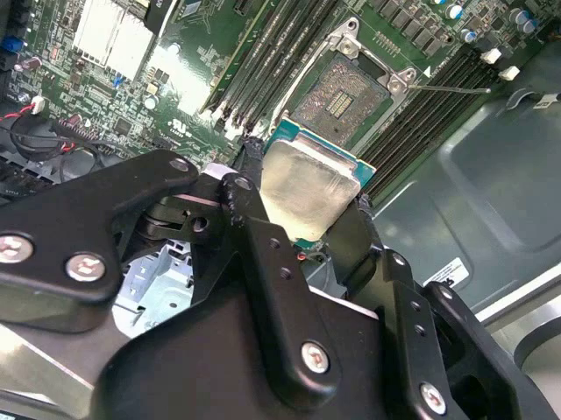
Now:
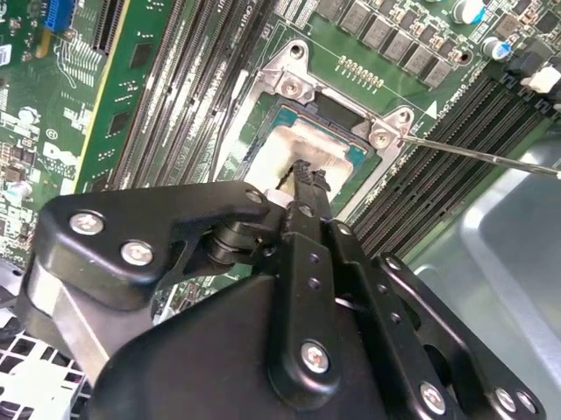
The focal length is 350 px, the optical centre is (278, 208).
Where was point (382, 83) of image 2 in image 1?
[399, 51]
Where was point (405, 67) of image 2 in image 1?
[414, 42]
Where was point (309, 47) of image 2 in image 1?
[359, 23]
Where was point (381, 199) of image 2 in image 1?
[389, 130]
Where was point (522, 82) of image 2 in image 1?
[480, 57]
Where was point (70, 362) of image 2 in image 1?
hidden
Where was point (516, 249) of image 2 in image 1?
[470, 161]
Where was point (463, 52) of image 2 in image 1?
[448, 36]
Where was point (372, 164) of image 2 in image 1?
[387, 105]
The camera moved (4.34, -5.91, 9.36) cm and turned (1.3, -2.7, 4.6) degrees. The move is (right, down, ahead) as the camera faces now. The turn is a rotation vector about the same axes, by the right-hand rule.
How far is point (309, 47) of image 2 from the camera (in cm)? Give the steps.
Same point in image 1: (359, 23)
Lens distortion: small
With the camera's turn undone = (359, 23) rotated by (-1.3, 2.7, -4.6) degrees = (361, 25)
Disparity in x = 361 - 309 = 52 px
Pixels from centre = 361 - 278 = 83 px
Depth = (focal length * move right - pixels from centre * move ahead) / disparity = (350 * 4.34 - 83 * 9.36) / 52 = (1519 - 776.88) / 52 = 742.12 / 52 = 14.3 cm
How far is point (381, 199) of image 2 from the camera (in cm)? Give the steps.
Same point in image 1: (389, 130)
Lens distortion: small
With the camera's turn undone = (389, 130) rotated by (-1.3, 2.7, -4.6) degrees = (400, 128)
Disparity in y = 128 - 199 = -71 px
Pixels from centre = 128 - 208 = -80 px
Depth = (focal length * move down - pixels from centre * move ahead) / disparity = (350 * (-5.91) - (-80) * 9.36) / (-71) = (-2068.5 - (-748.8)) / (-71) = -1319.7 / (-71) = 18.6 cm
